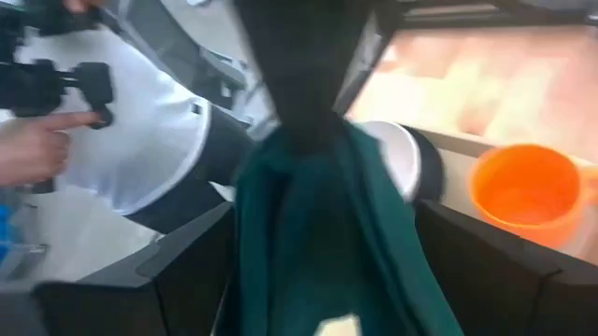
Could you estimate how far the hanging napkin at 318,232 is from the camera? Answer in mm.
Roughly 108 mm from the viewpoint.
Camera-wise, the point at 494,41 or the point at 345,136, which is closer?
The nearer one is the point at 345,136.
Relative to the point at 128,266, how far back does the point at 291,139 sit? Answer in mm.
28 mm farther.
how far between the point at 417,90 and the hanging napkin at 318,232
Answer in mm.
It comes to 481 mm.
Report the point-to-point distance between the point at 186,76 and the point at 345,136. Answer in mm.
About 1467 mm apart.
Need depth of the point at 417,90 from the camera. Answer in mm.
518 mm, roughly.
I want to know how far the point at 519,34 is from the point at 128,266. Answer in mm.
Estimated: 596 mm.
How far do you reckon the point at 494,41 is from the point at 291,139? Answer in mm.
About 539 mm apart.
